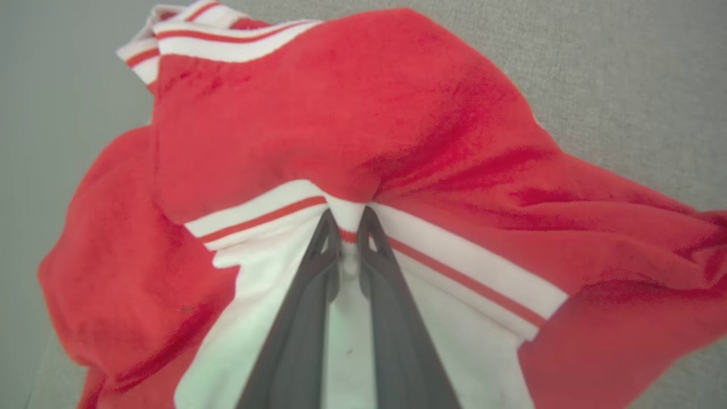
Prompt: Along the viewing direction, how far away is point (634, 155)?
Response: ~14.7 cm

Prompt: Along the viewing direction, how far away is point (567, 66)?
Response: ~16.9 cm

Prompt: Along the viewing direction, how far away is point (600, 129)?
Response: ~15.3 cm

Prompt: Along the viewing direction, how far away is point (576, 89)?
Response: ~16.3 cm

